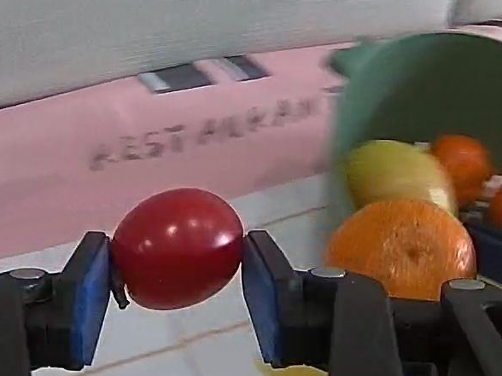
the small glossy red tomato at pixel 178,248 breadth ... 3.0 centimetres
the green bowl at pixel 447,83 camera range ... 35.7 centimetres
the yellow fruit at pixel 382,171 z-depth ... 29.7 centimetres
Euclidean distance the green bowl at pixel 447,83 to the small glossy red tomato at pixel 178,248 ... 27.2 centimetres
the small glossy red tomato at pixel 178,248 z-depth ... 13.9 centimetres
